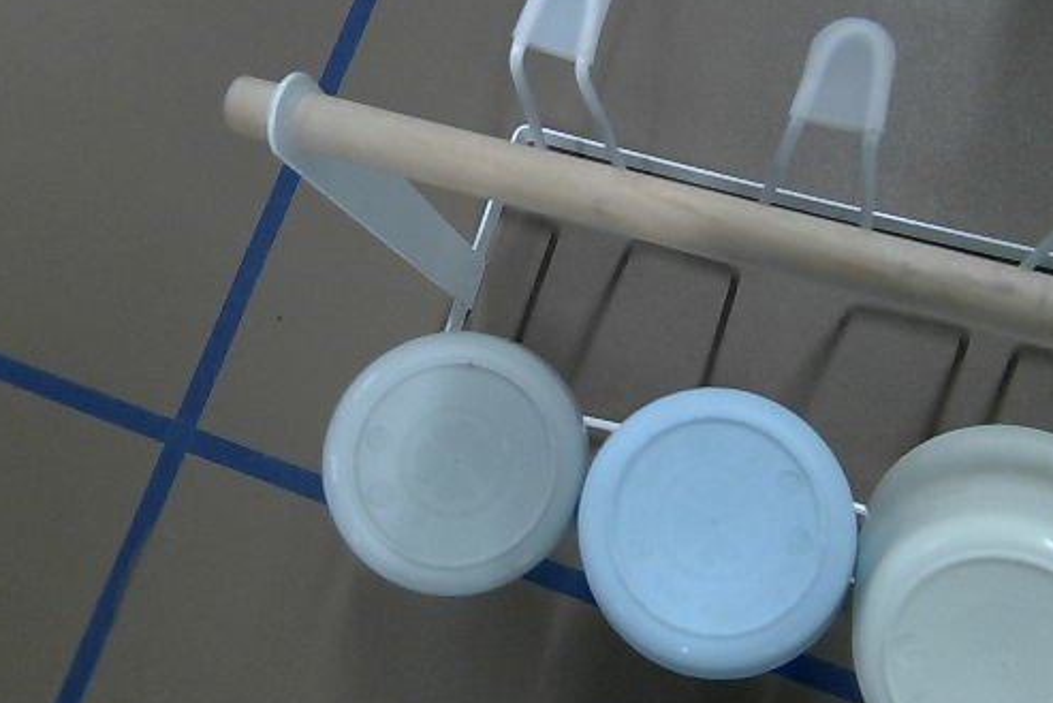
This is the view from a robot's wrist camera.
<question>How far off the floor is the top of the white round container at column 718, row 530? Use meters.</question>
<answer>0.161</answer>
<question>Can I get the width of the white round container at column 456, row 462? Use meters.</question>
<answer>0.056</answer>
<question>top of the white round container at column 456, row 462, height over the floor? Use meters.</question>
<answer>0.163</answer>
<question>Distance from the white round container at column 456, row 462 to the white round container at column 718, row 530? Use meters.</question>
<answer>0.058</answer>
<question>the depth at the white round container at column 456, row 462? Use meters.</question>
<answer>0.214</answer>
